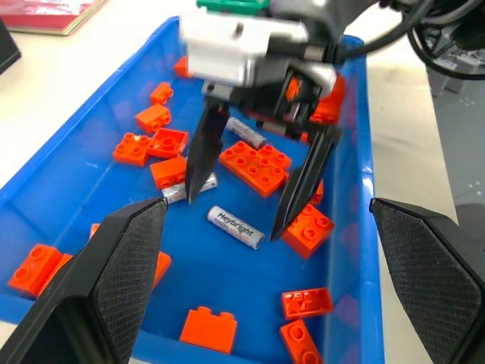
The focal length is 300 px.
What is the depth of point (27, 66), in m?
0.40
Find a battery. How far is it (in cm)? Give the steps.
Pixel: (245, 233)
Edges: (210, 211), (260, 242)
Size in pixels = √((260 − 210)² + (242 − 211)²) = 59 px
Actual size ≈ 4.6 cm
Distance from the camera = focal length × actual size / size in pixels = 300 × 4.6 / 59 = 23.4 cm
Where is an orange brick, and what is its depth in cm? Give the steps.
Pixel: (206, 330)
Edges: (185, 322), (234, 335)
Size in pixels = √((234 − 185)² + (335 − 322)²) = 51 px
Actual size ≈ 3.0 cm
Distance from the camera = focal length × actual size / size in pixels = 300 × 3.0 / 51 = 17.6 cm
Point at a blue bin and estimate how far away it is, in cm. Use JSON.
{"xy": [71, 183], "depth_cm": 22.9}
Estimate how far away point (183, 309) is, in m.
0.20
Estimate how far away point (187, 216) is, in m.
0.24
